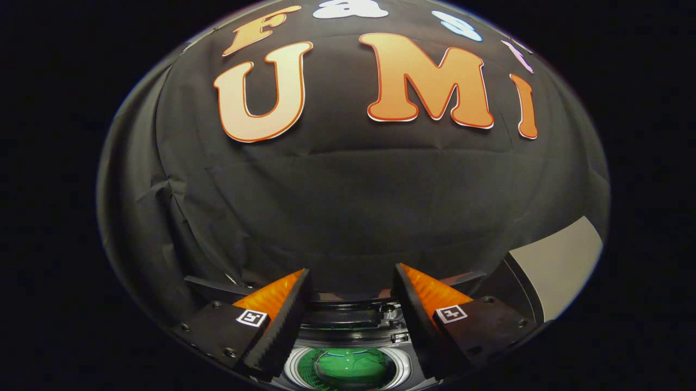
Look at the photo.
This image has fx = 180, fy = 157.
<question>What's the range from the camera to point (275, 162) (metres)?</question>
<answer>0.427 m.</answer>
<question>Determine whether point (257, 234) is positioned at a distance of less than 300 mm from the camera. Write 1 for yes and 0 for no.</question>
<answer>0</answer>
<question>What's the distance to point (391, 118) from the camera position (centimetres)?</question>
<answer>36.1 cm.</answer>
